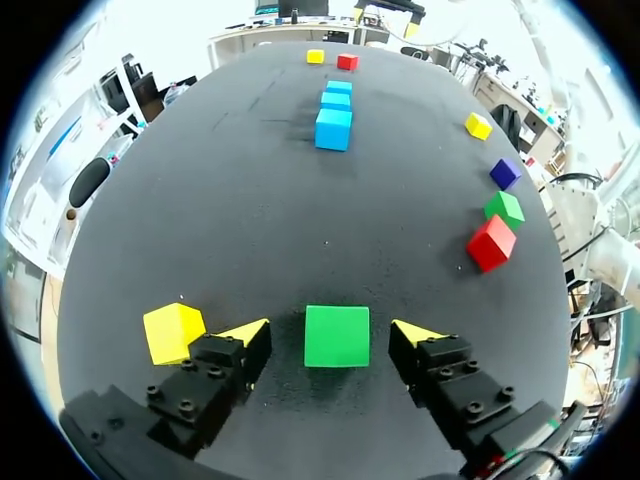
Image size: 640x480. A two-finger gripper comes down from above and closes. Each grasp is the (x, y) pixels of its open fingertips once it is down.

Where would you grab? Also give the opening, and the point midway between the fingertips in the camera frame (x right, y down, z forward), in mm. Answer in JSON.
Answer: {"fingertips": [[287, 334], [378, 335]], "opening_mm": 52, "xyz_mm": [2, 52, 111]}

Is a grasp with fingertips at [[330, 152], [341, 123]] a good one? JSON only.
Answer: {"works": true}

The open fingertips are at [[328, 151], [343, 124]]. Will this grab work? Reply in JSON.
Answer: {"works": true}

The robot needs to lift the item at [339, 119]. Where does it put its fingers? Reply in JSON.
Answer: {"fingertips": [[305, 133], [359, 139]]}

